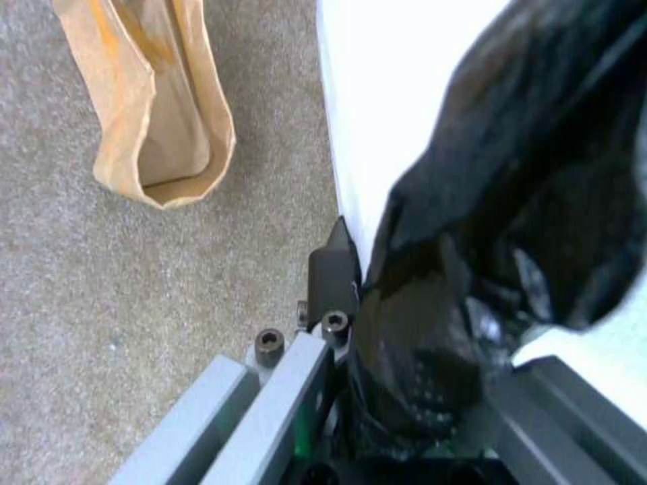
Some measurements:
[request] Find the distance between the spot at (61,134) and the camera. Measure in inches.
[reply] 10 in
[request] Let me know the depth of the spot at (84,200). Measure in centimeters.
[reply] 27 cm
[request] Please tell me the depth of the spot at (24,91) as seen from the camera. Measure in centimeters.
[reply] 25 cm
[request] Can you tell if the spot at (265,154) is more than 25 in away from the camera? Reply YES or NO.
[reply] NO
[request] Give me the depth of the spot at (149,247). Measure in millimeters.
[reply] 284 mm
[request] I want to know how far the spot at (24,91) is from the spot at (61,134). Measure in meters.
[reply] 0.03 m
